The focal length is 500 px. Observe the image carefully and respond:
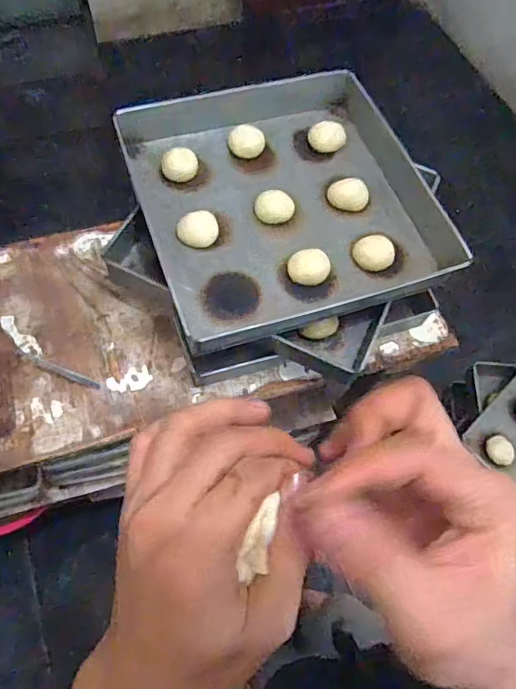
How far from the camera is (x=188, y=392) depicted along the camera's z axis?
2.558ft

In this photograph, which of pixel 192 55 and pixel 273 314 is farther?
pixel 192 55

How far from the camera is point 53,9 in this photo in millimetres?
1451

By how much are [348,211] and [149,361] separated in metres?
0.397

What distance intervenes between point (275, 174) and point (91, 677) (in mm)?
746

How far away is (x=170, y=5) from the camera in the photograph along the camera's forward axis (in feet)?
7.419

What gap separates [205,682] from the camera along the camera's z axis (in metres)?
0.220

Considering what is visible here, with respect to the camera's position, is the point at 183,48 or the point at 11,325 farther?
the point at 183,48

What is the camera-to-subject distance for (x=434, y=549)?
0.200 m

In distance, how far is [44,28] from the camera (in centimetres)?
148.3

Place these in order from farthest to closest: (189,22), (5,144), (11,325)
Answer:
(189,22), (5,144), (11,325)

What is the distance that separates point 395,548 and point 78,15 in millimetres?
1793

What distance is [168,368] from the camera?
790mm

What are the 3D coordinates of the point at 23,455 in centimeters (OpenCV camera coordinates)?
(-34.6, 16.3, 71.5)

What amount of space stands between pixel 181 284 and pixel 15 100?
1337mm

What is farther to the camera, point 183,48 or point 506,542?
point 183,48

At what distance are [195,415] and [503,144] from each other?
2262 millimetres

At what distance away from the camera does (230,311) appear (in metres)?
0.714

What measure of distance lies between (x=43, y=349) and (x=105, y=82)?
4.374 ft

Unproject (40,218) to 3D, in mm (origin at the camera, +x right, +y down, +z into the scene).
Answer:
(-802, -465, 1798)

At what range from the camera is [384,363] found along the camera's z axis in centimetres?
84.5

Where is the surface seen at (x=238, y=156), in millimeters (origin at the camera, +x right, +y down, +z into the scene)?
(-34, -311, 828)

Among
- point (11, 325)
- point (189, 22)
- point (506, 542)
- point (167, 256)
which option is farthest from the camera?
point (189, 22)
